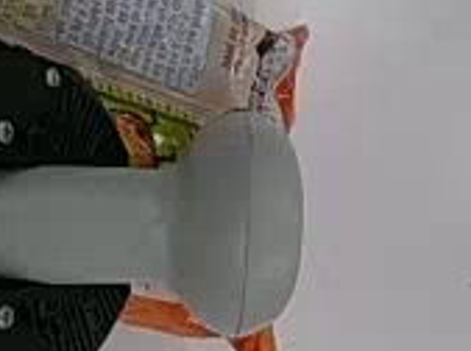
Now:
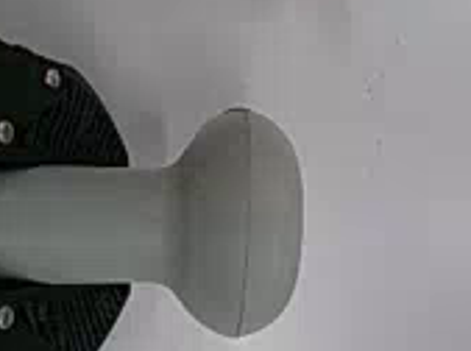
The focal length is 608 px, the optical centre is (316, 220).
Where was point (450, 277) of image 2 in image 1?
out of view
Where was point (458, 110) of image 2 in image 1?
out of view
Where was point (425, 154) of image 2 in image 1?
out of view
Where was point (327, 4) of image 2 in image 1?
out of view
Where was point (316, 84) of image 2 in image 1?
out of view
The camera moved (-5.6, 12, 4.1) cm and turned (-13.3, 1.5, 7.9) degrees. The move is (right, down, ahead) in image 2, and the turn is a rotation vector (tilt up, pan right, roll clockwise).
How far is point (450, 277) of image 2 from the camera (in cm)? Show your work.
Same point in image 1: out of view, so can't triangulate
Depth ≈ 40.8 cm
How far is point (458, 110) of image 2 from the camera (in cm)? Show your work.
Same point in image 1: out of view, so can't triangulate
Depth ≈ 39.1 cm
